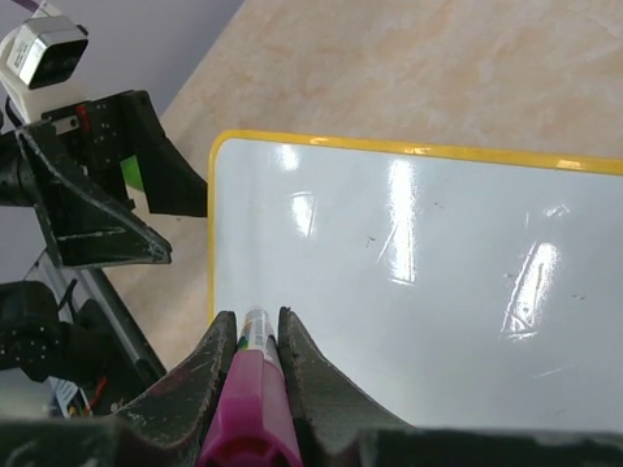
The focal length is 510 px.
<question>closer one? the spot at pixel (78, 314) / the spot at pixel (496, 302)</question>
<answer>The spot at pixel (496, 302).</answer>
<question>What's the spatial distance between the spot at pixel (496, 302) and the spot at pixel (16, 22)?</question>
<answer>Approximately 715 millimetres.</answer>
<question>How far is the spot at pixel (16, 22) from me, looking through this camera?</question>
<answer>Approximately 657 millimetres.</answer>
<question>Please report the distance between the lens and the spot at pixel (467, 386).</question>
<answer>Approximately 232 millimetres.</answer>
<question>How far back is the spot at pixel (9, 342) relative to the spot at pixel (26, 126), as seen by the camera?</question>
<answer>Approximately 168 millimetres.</answer>
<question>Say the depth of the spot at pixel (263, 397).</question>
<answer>Approximately 80 millimetres.</answer>
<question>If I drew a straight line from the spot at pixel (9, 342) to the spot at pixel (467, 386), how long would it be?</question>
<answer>Approximately 440 millimetres.</answer>
